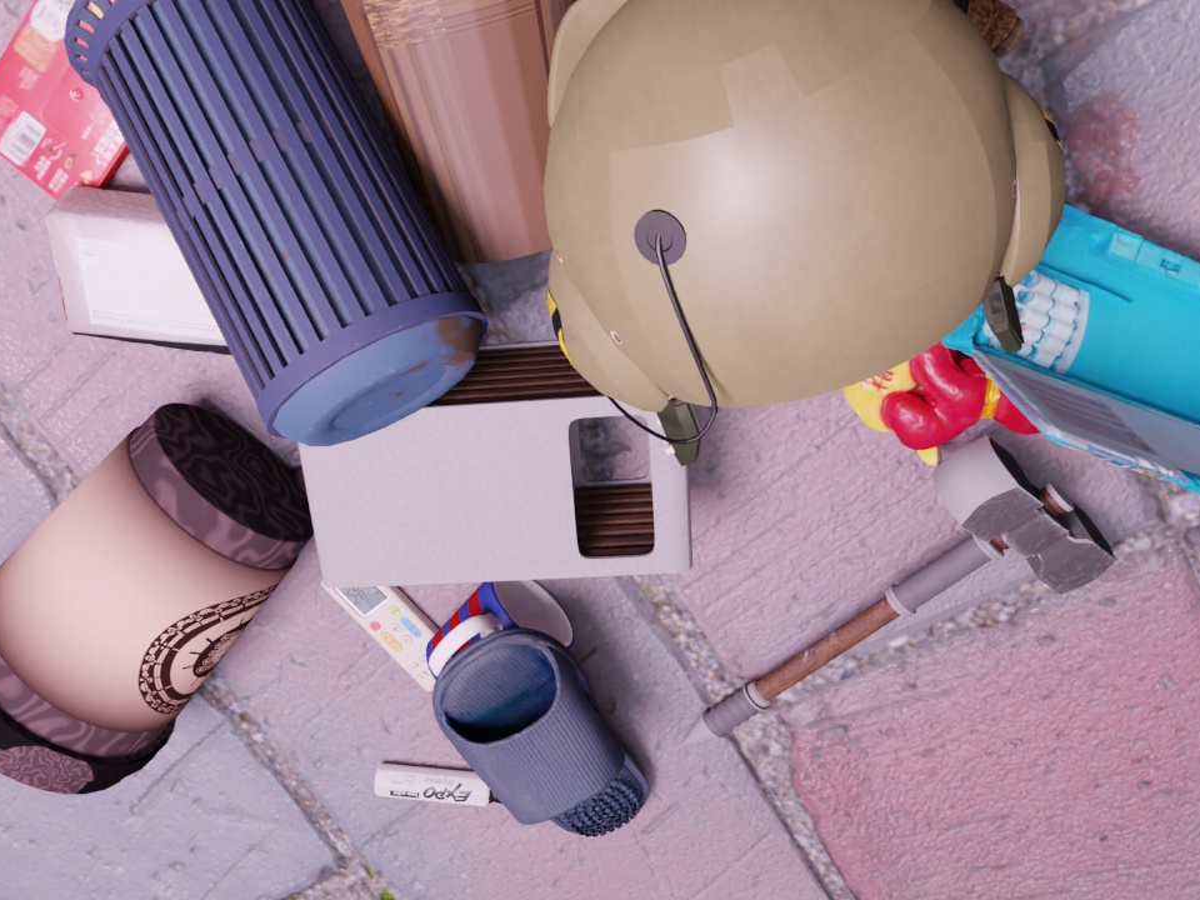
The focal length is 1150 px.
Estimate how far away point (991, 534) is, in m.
0.763
